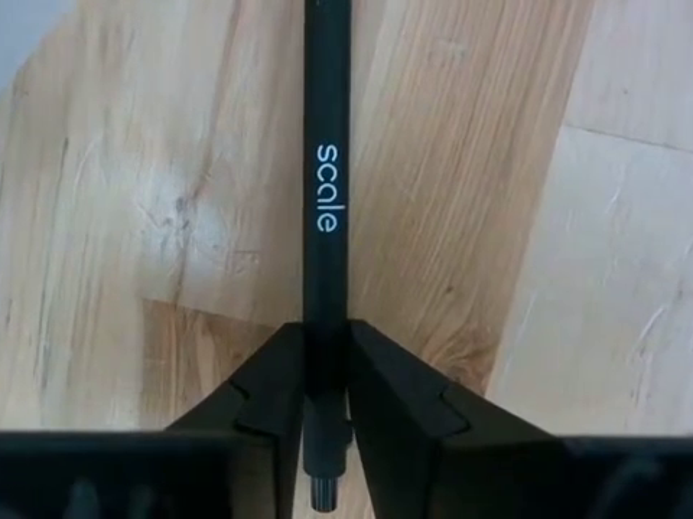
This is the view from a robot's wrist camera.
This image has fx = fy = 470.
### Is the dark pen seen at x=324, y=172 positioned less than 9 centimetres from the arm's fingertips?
yes

